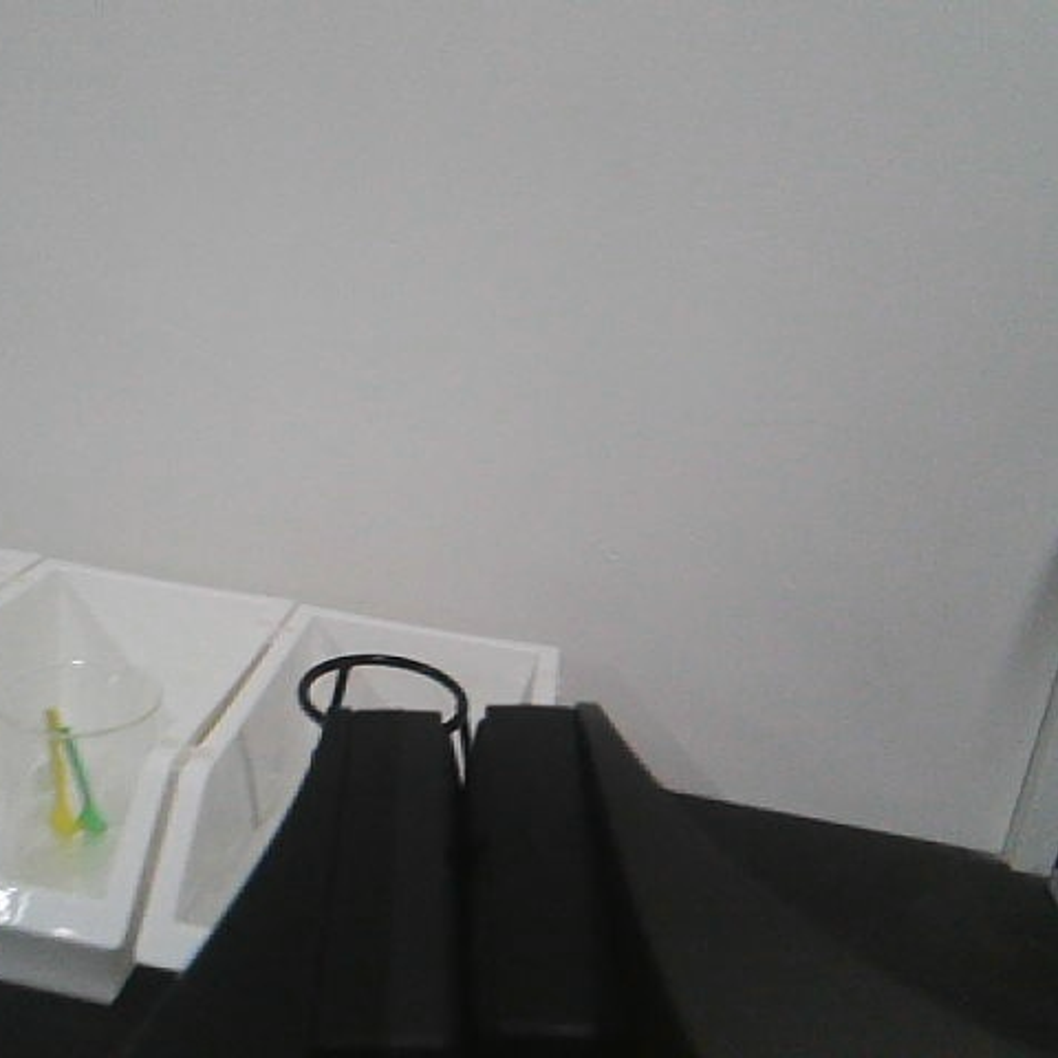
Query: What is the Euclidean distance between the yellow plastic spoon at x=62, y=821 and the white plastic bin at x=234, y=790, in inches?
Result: About 4.3 inches.
